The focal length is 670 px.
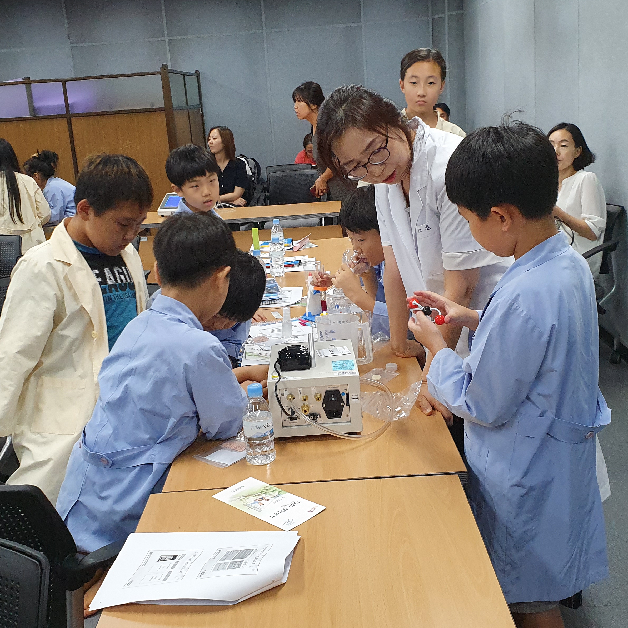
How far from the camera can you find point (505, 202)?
50.6 inches

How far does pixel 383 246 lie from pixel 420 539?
110cm

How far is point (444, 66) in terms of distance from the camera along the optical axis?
3691 mm

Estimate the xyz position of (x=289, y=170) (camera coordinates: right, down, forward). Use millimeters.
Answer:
(-251, -1472, 6947)

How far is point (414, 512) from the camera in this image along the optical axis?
1.34 m

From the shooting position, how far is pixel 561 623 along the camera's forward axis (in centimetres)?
148

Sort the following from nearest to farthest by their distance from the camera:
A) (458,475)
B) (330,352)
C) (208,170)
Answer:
(458,475) → (330,352) → (208,170)

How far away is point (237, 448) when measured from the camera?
5.42 feet

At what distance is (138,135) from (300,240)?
342 cm

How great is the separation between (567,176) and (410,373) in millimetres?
2379

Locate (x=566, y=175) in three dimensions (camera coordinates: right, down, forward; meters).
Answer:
(1.45, -0.80, 3.92)

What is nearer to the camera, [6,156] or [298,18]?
[6,156]

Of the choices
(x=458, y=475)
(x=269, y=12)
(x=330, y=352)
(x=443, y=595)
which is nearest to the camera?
(x=443, y=595)

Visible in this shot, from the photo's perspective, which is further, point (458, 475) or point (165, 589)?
point (458, 475)

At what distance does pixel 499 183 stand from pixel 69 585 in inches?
48.0

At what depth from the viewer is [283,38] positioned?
27.0ft

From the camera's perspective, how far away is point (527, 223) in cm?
131

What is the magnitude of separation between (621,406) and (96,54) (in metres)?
7.44

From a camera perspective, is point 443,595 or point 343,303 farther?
point 343,303

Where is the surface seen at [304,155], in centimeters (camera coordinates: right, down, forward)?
(-10, -169, 719)

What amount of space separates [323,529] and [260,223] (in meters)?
4.57

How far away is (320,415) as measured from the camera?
1.65 m

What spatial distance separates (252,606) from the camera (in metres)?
1.10
